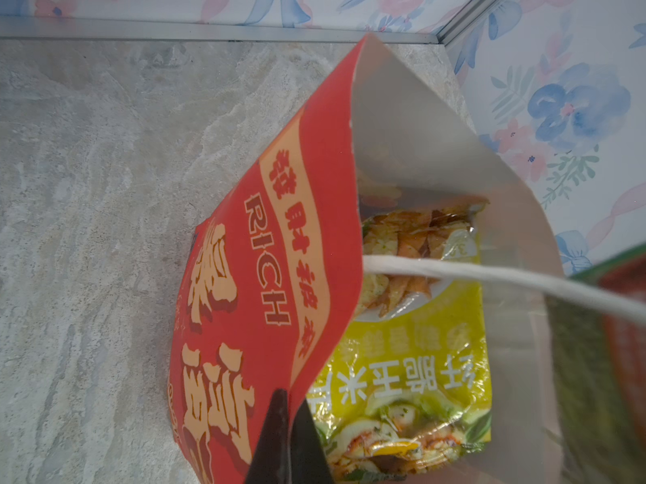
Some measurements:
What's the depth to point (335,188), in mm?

77

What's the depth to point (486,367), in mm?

167

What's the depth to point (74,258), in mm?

233

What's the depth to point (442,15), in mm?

651

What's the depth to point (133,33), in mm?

305

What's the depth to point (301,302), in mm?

86

